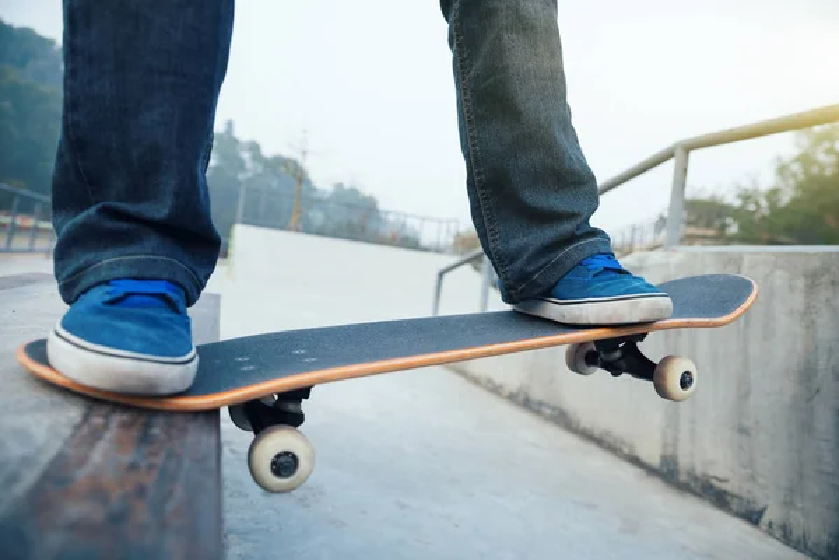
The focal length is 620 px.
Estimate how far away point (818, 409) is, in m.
0.989
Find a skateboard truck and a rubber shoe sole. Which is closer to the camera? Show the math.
Skateboard truck: pixel (634, 364), depth ~ 78.8 cm
Rubber shoe sole: pixel (600, 310), depth ~ 68.8 cm
Comparison: 68.8 < 78.8
Answer: rubber shoe sole
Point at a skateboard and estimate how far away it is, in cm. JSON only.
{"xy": [397, 347], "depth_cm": 64.2}
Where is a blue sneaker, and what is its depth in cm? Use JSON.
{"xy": [600, 296], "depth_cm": 69.2}
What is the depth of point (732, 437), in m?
1.143
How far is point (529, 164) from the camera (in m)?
0.717
